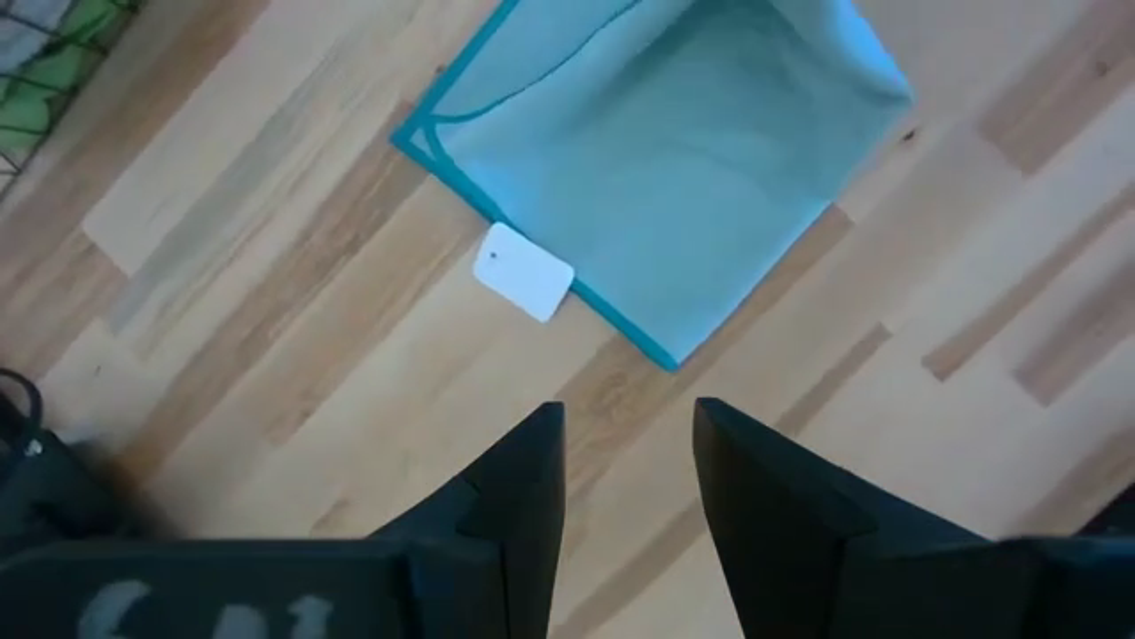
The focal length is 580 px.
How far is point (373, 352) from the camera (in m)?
0.314
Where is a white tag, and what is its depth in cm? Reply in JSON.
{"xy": [518, 268], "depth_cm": 30.4}
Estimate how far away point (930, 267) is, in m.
0.286
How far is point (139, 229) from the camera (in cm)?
32.4
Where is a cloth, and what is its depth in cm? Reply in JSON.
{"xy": [657, 130], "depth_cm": 29.5}
